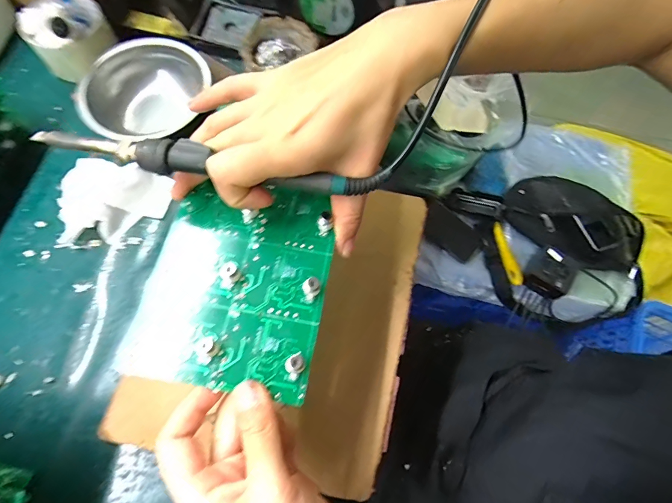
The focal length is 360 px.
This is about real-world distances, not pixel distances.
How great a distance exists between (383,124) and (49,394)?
1.120 ft

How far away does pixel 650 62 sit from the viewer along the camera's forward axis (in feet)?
0.81

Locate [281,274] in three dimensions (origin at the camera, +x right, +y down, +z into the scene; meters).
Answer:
(-0.034, 0.014, 0.224)

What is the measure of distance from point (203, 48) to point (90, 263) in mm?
287

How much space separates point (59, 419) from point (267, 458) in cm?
23.2

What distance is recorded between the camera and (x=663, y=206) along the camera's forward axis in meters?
1.00

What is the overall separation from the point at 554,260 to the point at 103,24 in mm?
801

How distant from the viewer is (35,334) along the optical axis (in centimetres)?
31.5

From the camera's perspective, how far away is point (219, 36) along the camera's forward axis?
0.43 metres

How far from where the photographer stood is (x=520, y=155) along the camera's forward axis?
83.9 centimetres

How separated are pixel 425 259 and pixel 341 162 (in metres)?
0.56

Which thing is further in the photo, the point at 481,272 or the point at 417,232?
the point at 481,272

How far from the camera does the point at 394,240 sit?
33.4 cm

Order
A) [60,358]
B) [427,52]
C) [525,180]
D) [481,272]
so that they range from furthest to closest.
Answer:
[525,180], [481,272], [60,358], [427,52]

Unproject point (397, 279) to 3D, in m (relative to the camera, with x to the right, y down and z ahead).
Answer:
(0.055, 0.025, 0.323)

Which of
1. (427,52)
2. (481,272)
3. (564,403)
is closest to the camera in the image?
(427,52)

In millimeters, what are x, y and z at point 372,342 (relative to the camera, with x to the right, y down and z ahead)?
(32, 80, 314)

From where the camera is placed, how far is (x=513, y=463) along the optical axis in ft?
1.00

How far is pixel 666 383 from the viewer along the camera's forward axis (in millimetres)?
211

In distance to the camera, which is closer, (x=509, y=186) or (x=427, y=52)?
(x=427, y=52)

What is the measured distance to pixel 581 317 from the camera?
2.533ft

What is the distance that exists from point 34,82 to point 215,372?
0.45 m

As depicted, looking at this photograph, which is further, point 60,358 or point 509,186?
point 509,186
